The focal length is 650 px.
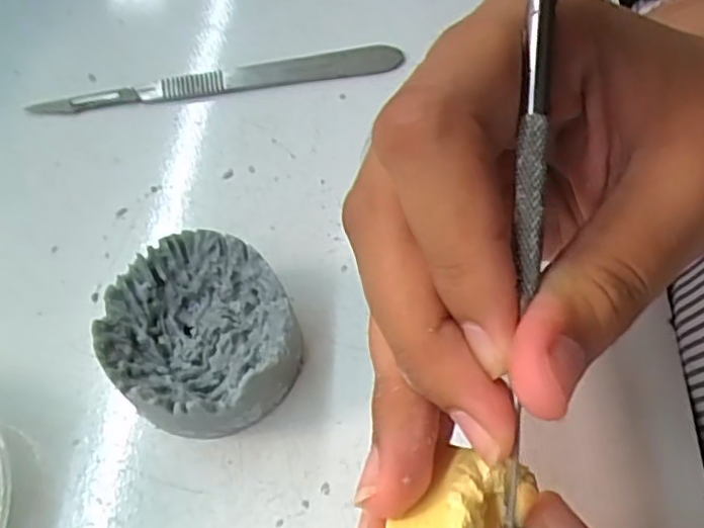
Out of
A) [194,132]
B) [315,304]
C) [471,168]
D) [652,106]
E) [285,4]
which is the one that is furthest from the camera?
[285,4]

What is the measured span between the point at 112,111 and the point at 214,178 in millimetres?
50

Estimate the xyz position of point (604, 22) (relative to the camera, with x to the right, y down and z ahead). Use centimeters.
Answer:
(4.6, -4.4, 12.0)

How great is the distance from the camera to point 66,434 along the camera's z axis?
7.26 inches

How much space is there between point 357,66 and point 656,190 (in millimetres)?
153

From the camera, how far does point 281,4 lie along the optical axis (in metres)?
0.371

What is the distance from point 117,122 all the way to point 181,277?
84 millimetres

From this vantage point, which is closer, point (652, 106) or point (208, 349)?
point (652, 106)

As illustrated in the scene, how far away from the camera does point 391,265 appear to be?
0.376ft

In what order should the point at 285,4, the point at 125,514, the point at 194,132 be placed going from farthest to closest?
the point at 285,4
the point at 194,132
the point at 125,514

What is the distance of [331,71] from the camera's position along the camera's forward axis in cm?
24.9

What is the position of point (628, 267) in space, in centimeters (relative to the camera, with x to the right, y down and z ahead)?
(4.8, 0.1, 11.2)

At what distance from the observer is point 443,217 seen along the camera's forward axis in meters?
0.102

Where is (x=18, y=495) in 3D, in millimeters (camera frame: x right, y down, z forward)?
(-90, 62, 176)

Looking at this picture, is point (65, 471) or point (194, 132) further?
point (194, 132)

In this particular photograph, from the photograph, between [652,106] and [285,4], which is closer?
[652,106]

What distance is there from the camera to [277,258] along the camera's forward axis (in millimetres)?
211

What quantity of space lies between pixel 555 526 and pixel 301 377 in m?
0.092

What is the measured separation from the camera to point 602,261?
0.112m

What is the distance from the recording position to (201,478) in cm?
17.8

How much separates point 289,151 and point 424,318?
0.135 m

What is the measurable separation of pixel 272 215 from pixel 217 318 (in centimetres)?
4.6

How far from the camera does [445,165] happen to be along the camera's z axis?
9.9 centimetres
